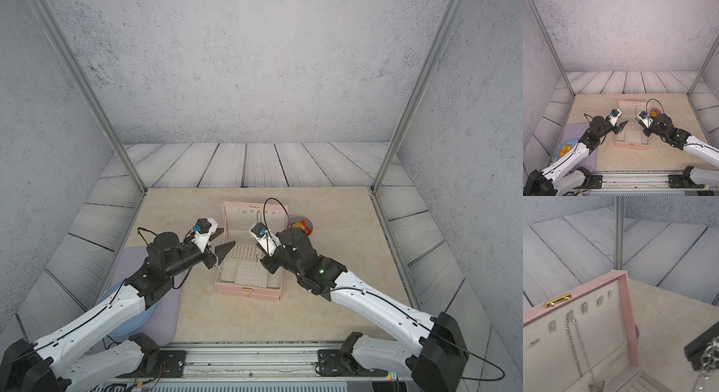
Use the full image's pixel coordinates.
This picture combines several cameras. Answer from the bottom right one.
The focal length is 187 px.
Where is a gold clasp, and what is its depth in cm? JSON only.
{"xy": [558, 300], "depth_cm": 21.8}
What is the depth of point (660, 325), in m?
0.539
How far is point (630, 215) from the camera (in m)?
0.739
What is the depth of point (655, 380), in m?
0.315
